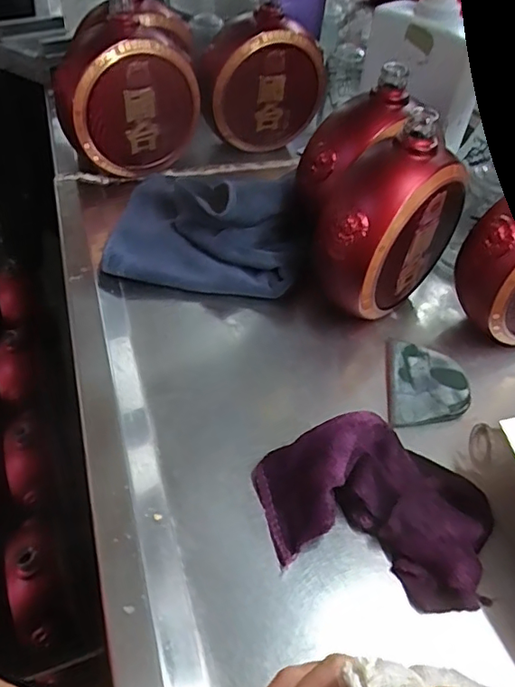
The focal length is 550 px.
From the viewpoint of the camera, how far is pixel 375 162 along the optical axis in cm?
39.2

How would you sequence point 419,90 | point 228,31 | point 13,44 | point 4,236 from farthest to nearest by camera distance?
point 4,236 → point 13,44 → point 228,31 → point 419,90

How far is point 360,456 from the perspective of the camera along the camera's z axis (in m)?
0.343

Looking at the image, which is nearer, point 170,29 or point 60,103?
point 60,103

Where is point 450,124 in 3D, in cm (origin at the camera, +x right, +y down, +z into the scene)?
(18.1, -20.6, 51.4)

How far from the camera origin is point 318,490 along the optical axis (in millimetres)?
315

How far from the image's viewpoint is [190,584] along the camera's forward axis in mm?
303

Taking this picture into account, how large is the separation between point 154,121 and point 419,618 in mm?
489

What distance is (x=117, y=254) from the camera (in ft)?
1.531

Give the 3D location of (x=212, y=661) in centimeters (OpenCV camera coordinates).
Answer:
(-2.3, 16.0, 27.6)

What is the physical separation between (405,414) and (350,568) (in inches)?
4.77

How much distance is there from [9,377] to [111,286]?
1.234ft

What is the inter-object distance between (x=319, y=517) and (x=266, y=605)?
0.055 metres

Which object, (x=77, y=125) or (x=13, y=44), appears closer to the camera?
(x=77, y=125)

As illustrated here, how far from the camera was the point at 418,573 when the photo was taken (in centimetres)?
30.8

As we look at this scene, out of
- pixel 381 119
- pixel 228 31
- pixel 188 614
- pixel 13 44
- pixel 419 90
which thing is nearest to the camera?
pixel 188 614

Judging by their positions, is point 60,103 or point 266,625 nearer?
point 266,625

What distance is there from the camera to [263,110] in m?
0.608

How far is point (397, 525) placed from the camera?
0.314 meters

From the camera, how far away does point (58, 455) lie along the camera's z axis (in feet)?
2.174

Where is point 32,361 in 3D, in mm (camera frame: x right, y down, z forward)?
(-302, 24, 738)

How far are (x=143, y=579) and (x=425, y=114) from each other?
13.48 inches

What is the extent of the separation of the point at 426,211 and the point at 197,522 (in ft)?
0.859
